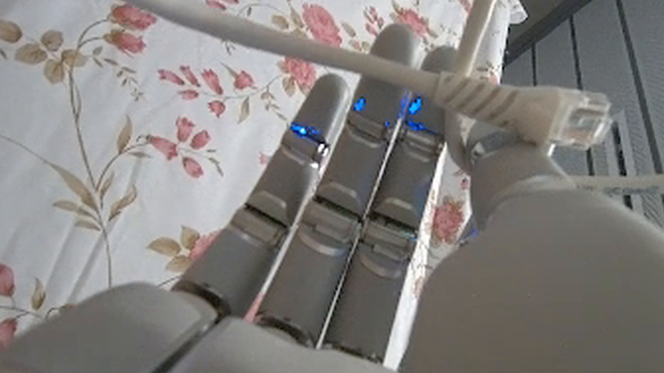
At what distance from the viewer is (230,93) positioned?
504 millimetres

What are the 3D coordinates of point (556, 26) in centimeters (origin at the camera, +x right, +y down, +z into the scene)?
(111.7, -72.0, 222.2)

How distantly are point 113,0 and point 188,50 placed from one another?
75mm

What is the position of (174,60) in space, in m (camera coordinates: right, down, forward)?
(-0.158, -0.116, 0.477)

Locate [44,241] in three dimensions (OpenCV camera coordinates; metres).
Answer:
(-0.217, 0.041, 0.343)

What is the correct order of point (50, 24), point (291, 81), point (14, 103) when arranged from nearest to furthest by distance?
1. point (14, 103)
2. point (50, 24)
3. point (291, 81)

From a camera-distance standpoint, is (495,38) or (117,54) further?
(495,38)

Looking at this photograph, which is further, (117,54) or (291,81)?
(291,81)

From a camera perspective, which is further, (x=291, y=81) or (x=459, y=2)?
(x=459, y=2)

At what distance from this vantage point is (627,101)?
5.231 feet

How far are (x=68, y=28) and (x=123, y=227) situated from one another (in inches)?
6.92

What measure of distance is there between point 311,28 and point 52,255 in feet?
1.38

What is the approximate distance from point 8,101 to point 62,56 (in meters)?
0.06

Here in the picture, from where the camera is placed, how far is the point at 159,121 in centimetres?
43.9

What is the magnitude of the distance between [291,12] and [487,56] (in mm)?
467

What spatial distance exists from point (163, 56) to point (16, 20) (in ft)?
0.38

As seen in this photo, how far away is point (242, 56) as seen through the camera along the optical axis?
534 millimetres

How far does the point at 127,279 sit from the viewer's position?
0.36 metres

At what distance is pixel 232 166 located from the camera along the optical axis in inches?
18.41

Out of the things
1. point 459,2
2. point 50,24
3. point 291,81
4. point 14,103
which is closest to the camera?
point 14,103

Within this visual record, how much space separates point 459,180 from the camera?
27.89 inches

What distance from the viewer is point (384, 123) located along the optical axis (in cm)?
12.5

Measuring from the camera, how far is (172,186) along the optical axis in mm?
421
